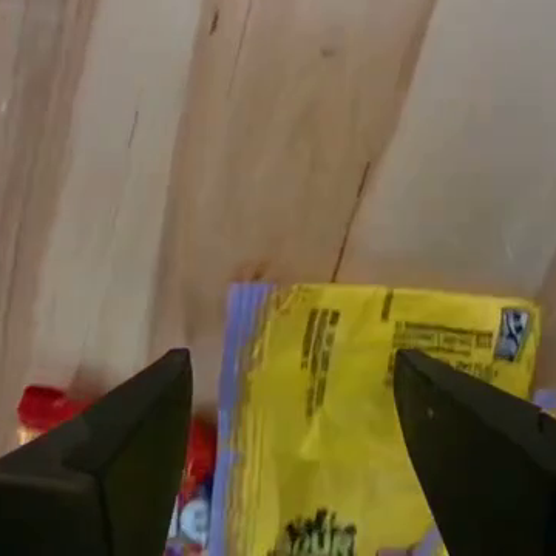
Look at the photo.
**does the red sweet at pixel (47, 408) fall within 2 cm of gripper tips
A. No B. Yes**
A

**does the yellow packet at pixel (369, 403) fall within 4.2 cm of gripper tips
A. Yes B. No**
A

